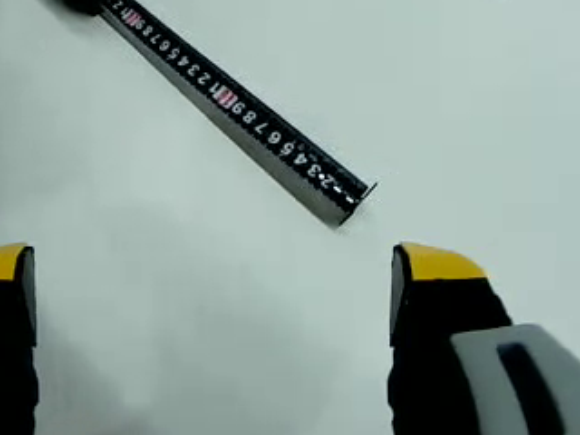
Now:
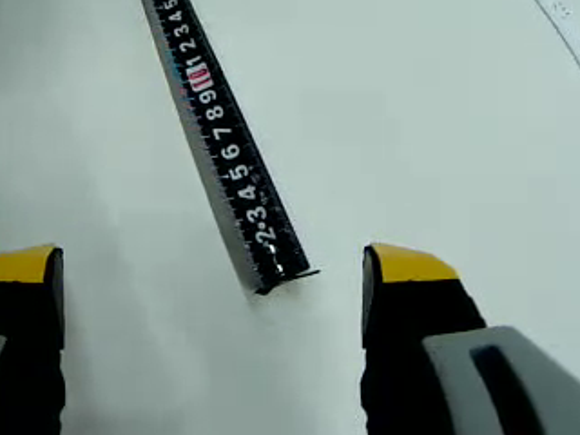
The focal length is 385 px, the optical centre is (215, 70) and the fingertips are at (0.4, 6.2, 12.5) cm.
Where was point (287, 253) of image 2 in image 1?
[348, 185]
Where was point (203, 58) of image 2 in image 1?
[222, 83]
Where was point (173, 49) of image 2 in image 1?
[194, 86]
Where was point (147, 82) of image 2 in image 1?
[185, 118]
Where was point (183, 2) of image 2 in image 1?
[185, 48]
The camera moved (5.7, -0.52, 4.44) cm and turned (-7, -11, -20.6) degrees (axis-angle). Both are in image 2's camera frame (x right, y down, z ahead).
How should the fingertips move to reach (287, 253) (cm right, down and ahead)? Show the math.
Same point in image 1: (348, 185)
Lens distortion: large, but it has little effect on this depth
Corrected for the turn = (348, 185) rotated by (7, 11, 20.6) degrees = (385, 197)
Disparity in x = 385 − 287 = 98 px
Pixels from centre = 385 − 215 = 170 px
Depth = (focal length × move right − pixels from centre × move ahead) ÷ disparity = (385 × 5.7 − 170 × 4.44) ÷ 98 = (2194.5 − 754.8) ÷ 98 = 1439.7 ÷ 98 = 14.7 cm
Right of the camera ≈ 3.1 cm
Down from the camera ≈ 7.7 cm
From the fingertips = (right, down, depth) − fingertips = (3.1, 7.7, 14.7) − (0.4, 6.2, 12.5) = (2.7, 1.5, 2.2) cm
Is that point where the fingertips would close? no
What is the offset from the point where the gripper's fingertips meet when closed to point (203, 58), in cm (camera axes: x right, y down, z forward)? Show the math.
Same point in image 1: (222, 83)
Lens distortion: small
Corrected for the turn = (222, 83) rotated by (7, 11, 20.6) degrees = (299, 52)
Disparity in x = 299 − 203 = 96 px
Pixels from centre = 299 − 215 = 84 px
Depth = (focal length × move right − pixels from centre × move ahead) ÷ disparity = (385 × 5.7 − 84 × 4.44) ÷ 96 = (2194.5 − 372.96) ÷ 96 = 1821.54 ÷ 96 = 19.0 cm
Right of the camera = (x − centre x) × depth ÷ focal length = (203 − 215) × 19.0 ÷ 385 = -0.6 cm
Down from the camera = (y − centre y) × depth ÷ focal length = (58 − 70) × 19.0 ÷ 385 = -0.6 cm
From the fingertips = (right, down, depth) − fingertips = (-0.6, -0.6, 19.0) − (0.4, 6.2, 12.5) = (-1.0, -6.8, 6.5) cm
Is that point where the fingertips would close? no
